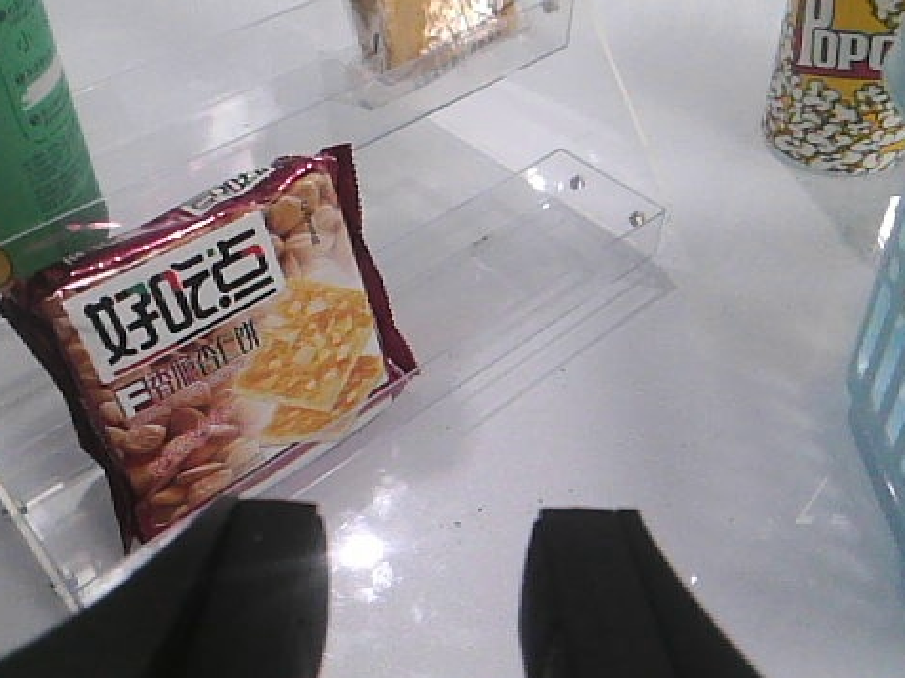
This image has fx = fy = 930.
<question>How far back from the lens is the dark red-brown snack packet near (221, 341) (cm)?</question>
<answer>around 36.2cm</answer>
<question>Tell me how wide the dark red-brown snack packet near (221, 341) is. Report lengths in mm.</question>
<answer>around 135mm</answer>
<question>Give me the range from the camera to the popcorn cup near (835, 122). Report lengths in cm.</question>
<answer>around 55.1cm</answer>
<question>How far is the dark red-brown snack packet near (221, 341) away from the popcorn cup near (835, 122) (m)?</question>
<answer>around 0.392m</answer>
